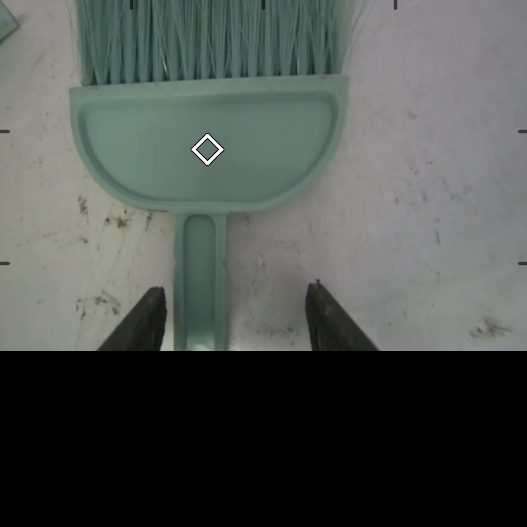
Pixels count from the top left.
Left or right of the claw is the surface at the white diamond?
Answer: left
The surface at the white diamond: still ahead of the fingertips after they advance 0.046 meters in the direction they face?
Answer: no
